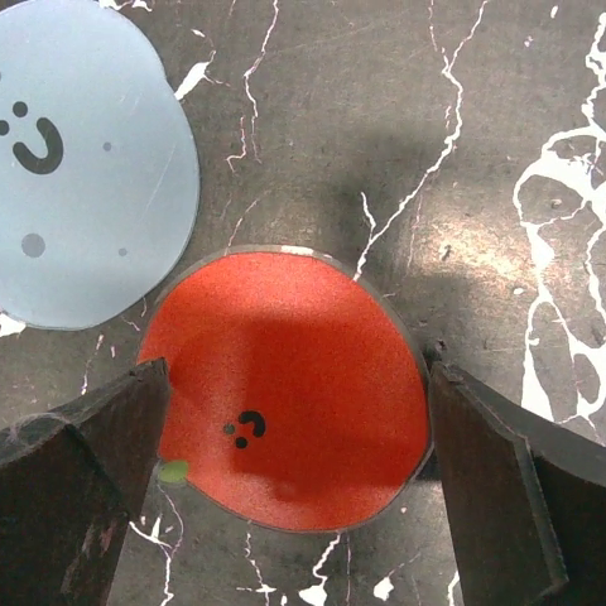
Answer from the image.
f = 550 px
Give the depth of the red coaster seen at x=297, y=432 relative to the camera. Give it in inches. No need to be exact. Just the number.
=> 6
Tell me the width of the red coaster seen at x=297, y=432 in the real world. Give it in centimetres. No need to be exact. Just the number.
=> 9
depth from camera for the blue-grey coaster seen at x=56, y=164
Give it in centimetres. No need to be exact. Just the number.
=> 15
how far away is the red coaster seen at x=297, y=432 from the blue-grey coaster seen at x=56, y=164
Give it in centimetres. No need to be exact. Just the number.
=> 10
